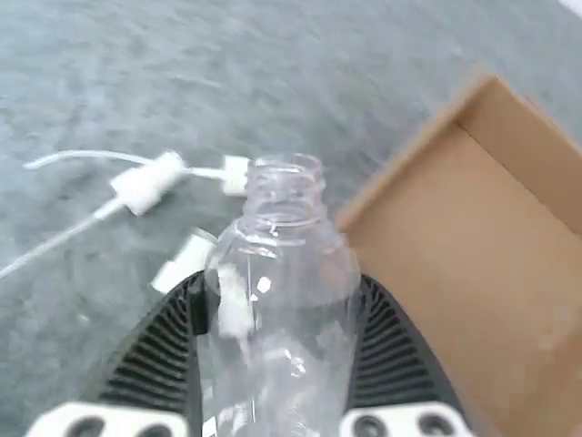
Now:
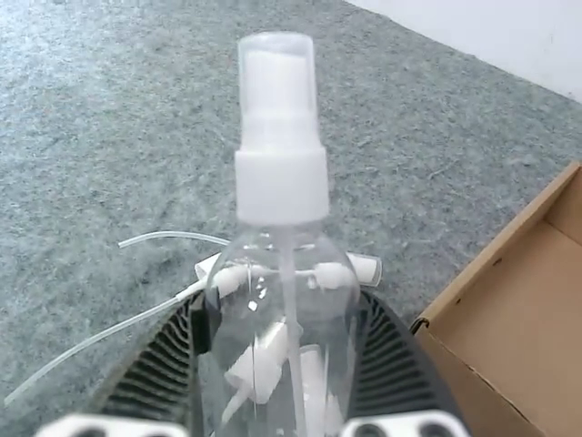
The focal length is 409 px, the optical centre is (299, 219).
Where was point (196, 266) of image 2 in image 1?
[114, 181]
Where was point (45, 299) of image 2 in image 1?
out of view
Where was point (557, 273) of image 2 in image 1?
[459, 175]
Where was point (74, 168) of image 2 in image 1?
out of view
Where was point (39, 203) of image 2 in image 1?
out of view
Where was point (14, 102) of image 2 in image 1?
out of view
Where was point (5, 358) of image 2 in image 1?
out of view
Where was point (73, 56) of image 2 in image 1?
out of view
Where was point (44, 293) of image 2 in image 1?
out of view
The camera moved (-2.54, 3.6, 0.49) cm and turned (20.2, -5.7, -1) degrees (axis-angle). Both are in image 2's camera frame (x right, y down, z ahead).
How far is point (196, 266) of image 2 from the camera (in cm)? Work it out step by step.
In image 1: (114, 181)
Lens distortion: small
Corrected for the turn = (114, 181) rotated by (-20.2, 5.7, 1) degrees = (156, 324)
Parallax in y = 324 - 266 = 58 px
Pixels from centre = 324 - 219 = 105 px
Depth = (focal length * move down - pixels from centre * move ahead) / parallax = (409 * 3.6 - 105 * 0.49) / 58 = (1472.4 - 51.45) / 58 = 1420.95 / 58 = 24.5 cm
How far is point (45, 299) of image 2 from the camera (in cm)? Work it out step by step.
In image 1: out of view, so can't triangulate
Depth ~ 23.5 cm
